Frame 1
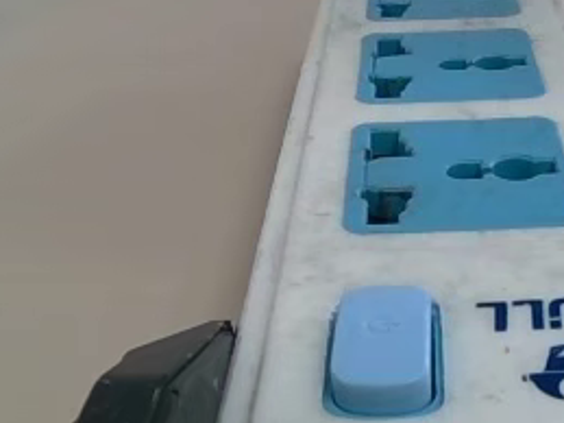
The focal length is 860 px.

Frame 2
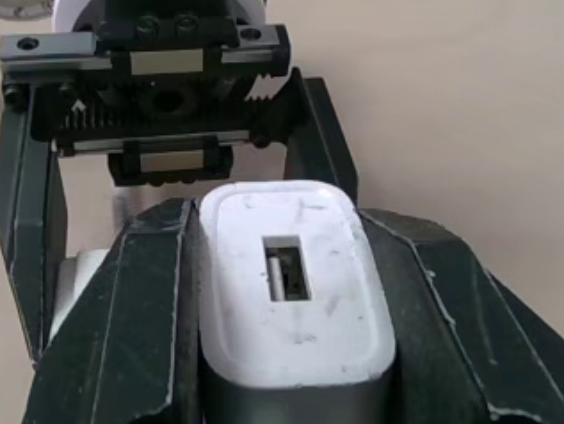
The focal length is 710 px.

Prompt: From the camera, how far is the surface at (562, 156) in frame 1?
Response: 13.3 cm

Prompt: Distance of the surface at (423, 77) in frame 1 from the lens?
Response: 16.3 cm

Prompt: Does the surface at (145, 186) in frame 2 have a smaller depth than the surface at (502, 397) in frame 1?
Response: No

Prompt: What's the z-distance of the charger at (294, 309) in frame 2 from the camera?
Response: 8.4 cm

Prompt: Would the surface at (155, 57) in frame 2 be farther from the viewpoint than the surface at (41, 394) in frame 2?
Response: Yes

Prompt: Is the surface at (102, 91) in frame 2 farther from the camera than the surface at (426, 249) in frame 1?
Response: Yes

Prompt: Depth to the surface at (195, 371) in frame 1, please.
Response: 8.8 cm

